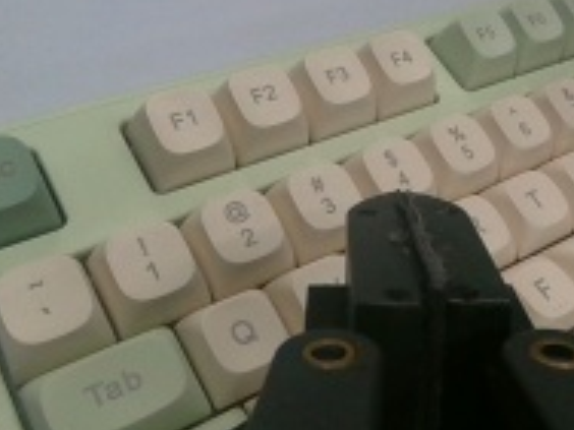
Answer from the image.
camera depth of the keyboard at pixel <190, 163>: 0.13 meters
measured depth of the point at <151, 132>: 0.13 meters
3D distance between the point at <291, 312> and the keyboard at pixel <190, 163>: 0.04 meters
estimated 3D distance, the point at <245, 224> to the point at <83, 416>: 0.04 meters
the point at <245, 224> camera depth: 0.13 meters
